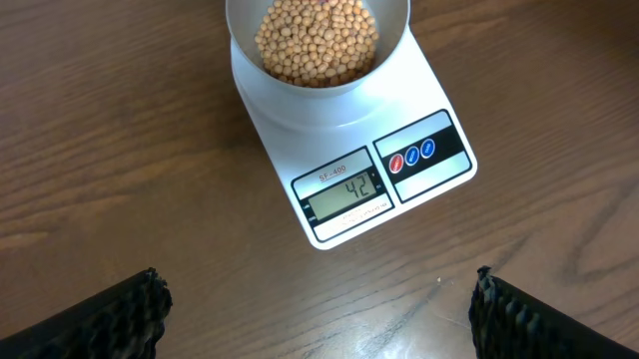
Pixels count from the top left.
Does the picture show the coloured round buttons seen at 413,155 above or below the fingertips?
The coloured round buttons seen at 413,155 appears above the fingertips in the picture.
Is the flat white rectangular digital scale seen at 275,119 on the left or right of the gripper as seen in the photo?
My answer: left.
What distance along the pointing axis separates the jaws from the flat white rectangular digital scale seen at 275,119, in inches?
Approx. 6.8in.
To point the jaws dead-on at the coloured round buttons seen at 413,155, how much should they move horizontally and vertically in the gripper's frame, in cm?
The gripper should go 7.4cm right and 2.5cm down.
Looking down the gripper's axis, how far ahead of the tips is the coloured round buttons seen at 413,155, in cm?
The coloured round buttons seen at 413,155 is 17.3cm ahead.
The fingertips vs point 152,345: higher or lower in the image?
The fingertips are higher in the image.
